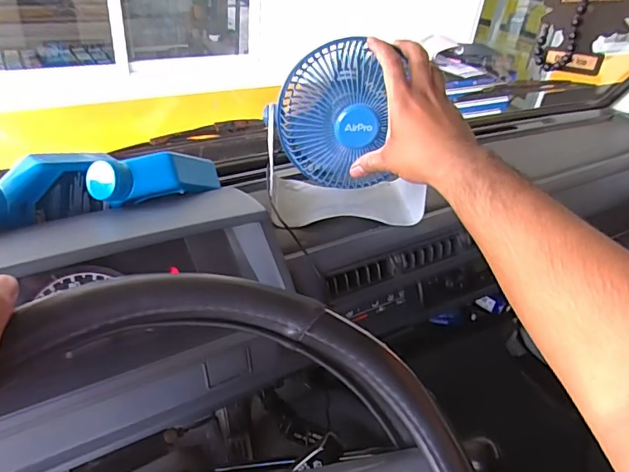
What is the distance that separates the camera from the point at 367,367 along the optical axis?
330 millimetres

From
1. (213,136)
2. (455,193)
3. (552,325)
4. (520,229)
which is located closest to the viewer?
(552,325)

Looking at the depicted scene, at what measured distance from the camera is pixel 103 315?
0.929ft

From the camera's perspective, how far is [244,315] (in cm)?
31.5

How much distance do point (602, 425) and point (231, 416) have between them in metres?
0.865

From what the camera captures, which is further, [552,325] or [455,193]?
[455,193]

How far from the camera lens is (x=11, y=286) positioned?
272 millimetres

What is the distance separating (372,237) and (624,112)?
2.679ft

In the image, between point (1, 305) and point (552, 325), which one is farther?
point (552, 325)

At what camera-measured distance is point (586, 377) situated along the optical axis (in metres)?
0.283

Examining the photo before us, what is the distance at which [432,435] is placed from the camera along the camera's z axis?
0.324 m

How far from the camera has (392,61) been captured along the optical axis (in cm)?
47.7

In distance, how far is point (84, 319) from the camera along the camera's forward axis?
278 mm

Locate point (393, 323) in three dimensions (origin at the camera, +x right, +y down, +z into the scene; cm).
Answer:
(10.8, 11.9, 65.4)

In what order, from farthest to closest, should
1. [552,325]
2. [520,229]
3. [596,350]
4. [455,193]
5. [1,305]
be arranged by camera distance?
[455,193], [520,229], [552,325], [596,350], [1,305]

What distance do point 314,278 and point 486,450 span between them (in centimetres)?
22.3

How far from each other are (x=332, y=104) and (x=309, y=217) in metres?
0.137

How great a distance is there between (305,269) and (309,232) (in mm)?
85

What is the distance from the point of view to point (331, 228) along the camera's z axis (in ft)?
1.924

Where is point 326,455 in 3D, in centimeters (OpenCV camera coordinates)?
(0.9, 17.0, 36.9)

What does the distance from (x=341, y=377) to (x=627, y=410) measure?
0.168 m

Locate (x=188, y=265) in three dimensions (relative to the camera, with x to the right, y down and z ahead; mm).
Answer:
(-137, 32, 513)

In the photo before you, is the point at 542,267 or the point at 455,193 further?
the point at 455,193
